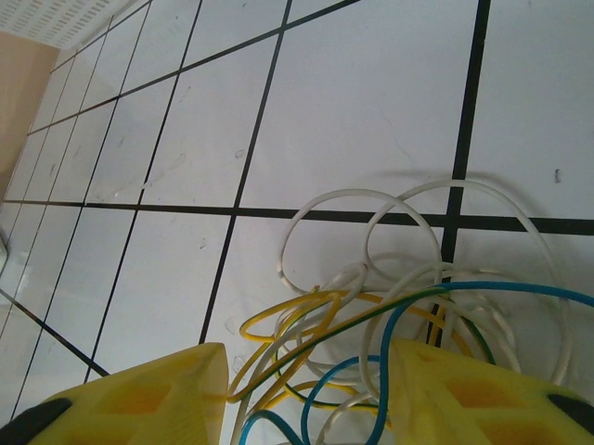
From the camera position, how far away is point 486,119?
0.358ft

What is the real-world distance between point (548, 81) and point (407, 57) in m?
0.049

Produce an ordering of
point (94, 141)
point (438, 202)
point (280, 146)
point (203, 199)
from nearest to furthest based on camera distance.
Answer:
point (438, 202) < point (280, 146) < point (203, 199) < point (94, 141)

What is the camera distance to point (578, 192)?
0.295ft

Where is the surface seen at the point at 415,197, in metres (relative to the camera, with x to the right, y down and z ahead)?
(0.038, -0.009, 0.117)

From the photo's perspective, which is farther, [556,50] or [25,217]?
[25,217]

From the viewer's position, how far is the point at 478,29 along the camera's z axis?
0.119 meters

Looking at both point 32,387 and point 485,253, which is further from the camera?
point 32,387

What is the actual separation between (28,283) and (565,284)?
0.408 m

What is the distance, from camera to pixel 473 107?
113 mm

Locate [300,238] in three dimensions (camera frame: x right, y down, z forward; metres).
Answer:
(0.001, 0.005, 0.143)

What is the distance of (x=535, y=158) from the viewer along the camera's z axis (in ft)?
0.321

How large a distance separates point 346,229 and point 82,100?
388mm

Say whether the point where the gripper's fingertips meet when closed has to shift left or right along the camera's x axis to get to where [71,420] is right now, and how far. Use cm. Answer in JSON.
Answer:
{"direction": "left", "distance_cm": 3.9}

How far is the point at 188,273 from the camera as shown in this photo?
0.183 metres

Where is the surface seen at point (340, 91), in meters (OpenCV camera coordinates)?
(0.018, -0.056, 0.151)

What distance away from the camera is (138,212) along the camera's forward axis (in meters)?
0.235

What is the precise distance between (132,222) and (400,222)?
18.6cm

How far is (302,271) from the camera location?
5.43 inches

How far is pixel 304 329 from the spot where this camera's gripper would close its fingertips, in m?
0.024

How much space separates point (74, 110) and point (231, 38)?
0.274m

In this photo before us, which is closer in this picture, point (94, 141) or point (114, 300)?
point (114, 300)

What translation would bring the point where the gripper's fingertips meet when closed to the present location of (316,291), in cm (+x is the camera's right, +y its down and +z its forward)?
(0.5, -1.1, 3.6)

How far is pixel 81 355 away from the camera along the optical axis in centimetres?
23.3

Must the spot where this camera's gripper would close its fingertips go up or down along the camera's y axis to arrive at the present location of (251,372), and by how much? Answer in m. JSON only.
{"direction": "down", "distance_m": 0.021}

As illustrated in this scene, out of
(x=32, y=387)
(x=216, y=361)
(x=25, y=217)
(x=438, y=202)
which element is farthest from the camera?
(x=25, y=217)

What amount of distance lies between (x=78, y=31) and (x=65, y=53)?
131 mm
